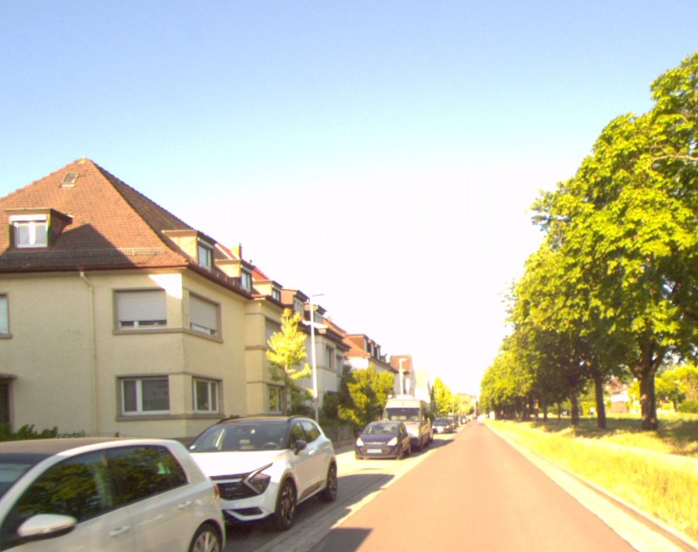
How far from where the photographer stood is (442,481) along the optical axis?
13.1 metres

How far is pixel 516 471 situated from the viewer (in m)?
13.1

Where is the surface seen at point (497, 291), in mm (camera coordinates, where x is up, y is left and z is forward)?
(-801, -9641, 35883)

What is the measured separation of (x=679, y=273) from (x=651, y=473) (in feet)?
36.9

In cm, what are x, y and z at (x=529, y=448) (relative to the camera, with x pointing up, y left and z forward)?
(-721, -779, 2248)

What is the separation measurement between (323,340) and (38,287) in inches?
642

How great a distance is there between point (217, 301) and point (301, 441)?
1540cm

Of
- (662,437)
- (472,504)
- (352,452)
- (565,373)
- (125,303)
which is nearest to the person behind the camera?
(472,504)

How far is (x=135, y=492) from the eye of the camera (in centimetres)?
475

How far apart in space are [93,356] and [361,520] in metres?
15.6

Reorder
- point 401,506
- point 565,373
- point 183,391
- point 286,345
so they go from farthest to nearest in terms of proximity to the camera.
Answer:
point 565,373
point 286,345
point 183,391
point 401,506

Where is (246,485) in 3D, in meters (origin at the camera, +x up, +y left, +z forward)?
(-2.68, 1.32, 7.30)

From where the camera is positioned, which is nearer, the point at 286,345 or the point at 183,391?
the point at 183,391

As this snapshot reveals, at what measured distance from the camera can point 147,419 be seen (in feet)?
70.8

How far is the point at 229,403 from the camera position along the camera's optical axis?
23949 millimetres

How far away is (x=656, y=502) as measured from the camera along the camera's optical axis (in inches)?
277

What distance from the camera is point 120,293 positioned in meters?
22.1

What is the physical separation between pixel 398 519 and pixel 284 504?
195 cm

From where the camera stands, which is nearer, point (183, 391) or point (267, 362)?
point (183, 391)

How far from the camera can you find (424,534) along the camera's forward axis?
7161 millimetres

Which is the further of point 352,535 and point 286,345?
point 286,345

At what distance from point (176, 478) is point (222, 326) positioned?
19.2m

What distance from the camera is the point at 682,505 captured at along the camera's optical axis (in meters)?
6.45
